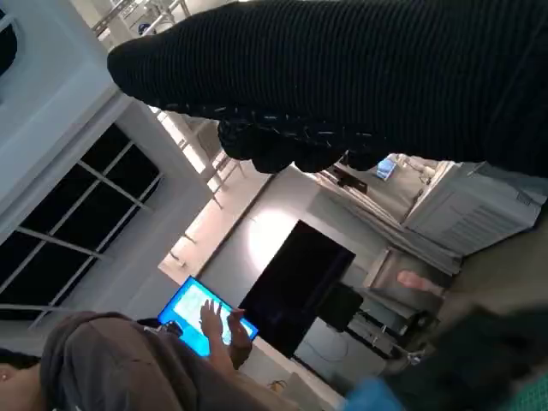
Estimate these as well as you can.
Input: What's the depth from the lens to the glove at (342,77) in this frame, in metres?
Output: The depth is 0.063 m.
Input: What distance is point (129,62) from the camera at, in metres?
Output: 0.084 m.
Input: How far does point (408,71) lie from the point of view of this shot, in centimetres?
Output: I'd estimate 5.9 cm.
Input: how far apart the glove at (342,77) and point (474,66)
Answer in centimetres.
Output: About 2.1 cm, straight-line.
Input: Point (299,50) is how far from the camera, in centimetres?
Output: It's roughly 6.5 cm from the lens.
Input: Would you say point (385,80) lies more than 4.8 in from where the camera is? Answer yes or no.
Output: no
